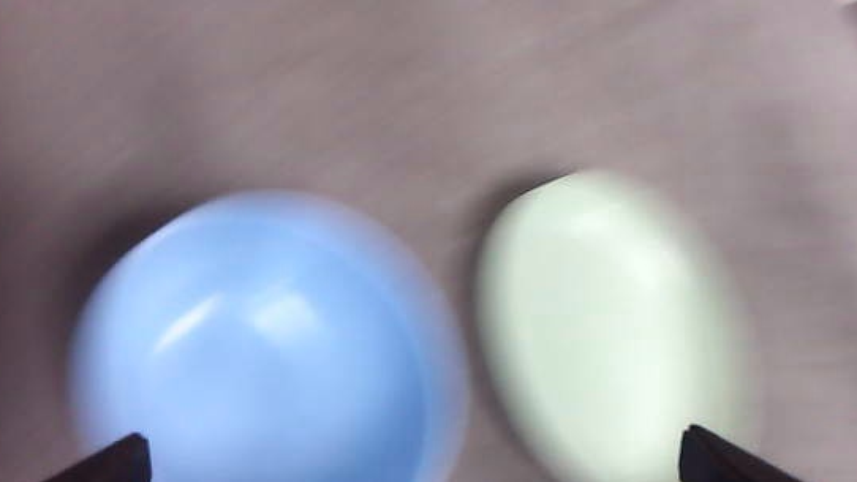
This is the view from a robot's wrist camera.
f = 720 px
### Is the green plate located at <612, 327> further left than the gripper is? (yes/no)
No

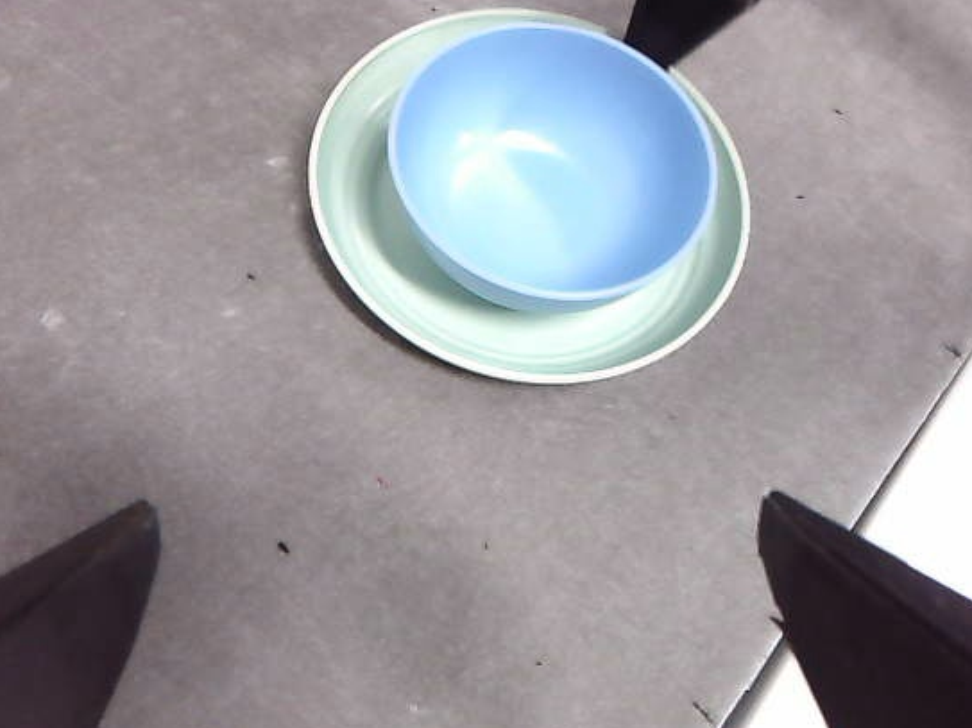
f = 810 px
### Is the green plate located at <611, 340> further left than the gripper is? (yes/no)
No

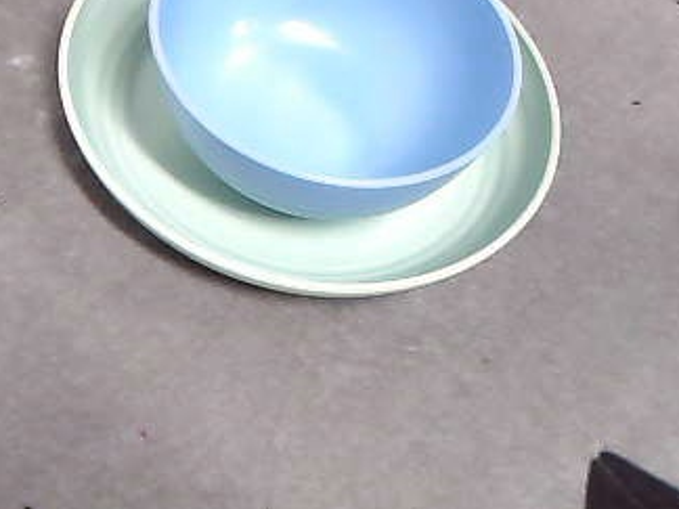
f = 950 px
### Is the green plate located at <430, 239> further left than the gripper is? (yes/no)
No

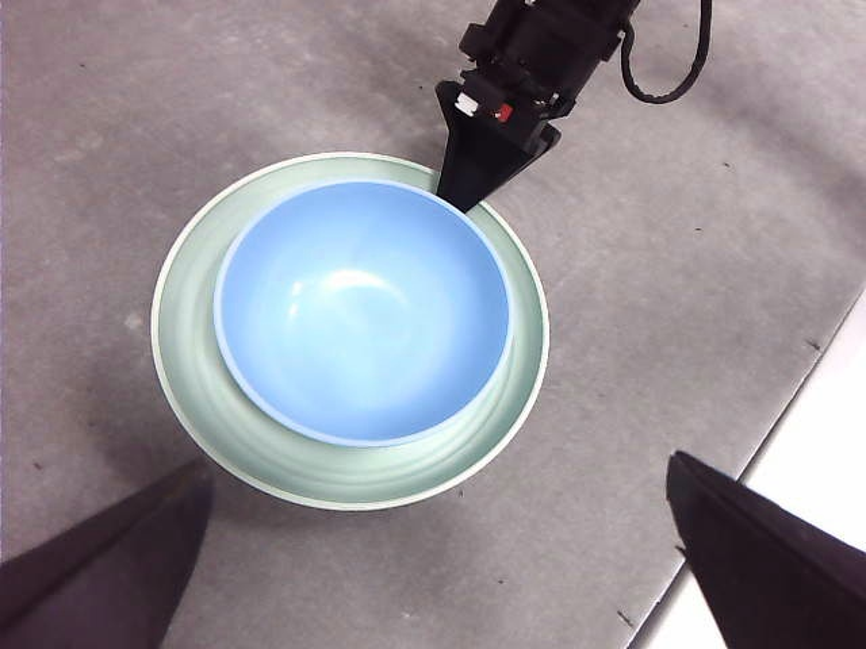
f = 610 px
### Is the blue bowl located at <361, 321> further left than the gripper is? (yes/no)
Yes

